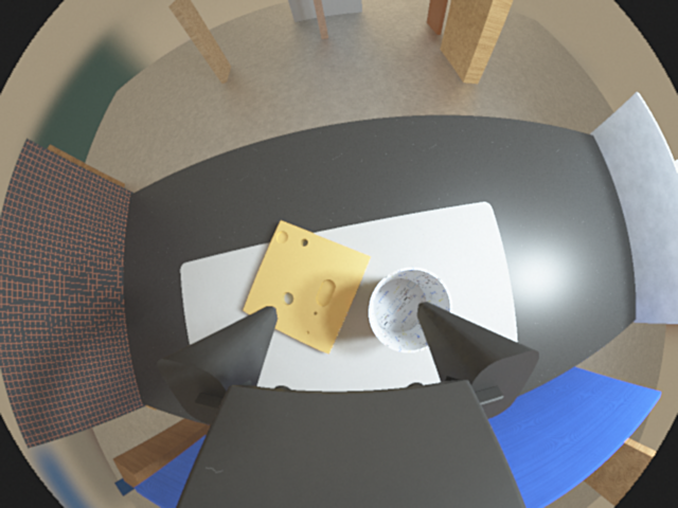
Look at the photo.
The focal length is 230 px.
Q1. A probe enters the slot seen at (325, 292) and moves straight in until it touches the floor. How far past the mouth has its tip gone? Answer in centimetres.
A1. approx. 1.1 centimetres

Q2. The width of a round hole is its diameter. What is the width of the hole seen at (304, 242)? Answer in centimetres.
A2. approx. 1.4 centimetres

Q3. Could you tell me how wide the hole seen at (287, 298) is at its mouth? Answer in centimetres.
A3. approx. 2.3 centimetres

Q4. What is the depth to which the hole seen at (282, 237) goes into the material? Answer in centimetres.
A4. approx. 0.5 centimetres

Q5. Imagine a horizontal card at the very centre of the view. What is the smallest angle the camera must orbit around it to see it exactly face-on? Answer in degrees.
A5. approx. 11°

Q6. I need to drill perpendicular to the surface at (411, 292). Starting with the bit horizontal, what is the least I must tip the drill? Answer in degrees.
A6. approx. 90°

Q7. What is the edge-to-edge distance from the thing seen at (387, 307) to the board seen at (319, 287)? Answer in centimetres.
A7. approx. 2.9 centimetres

